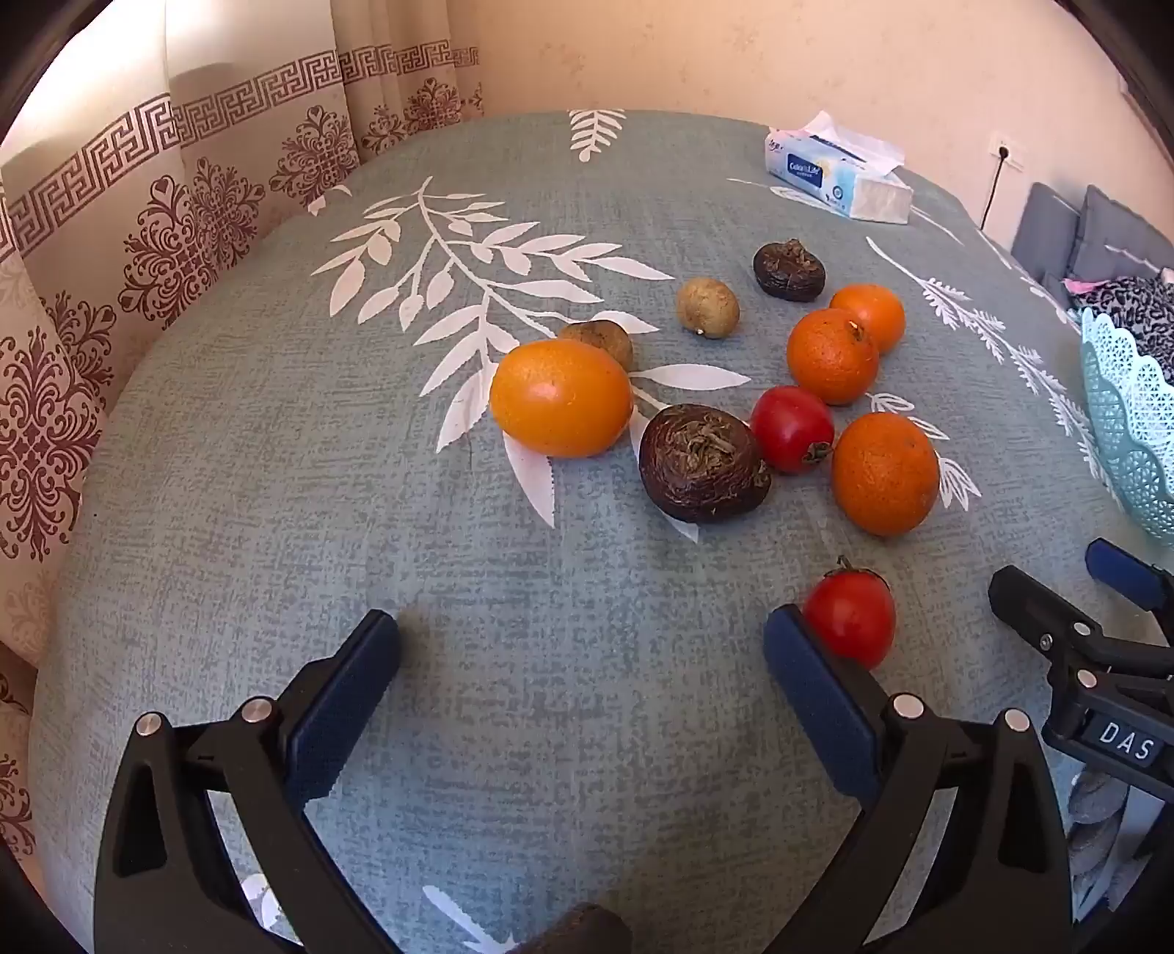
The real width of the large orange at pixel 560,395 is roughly 0.04 m.
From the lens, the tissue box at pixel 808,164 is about 0.29 m away.
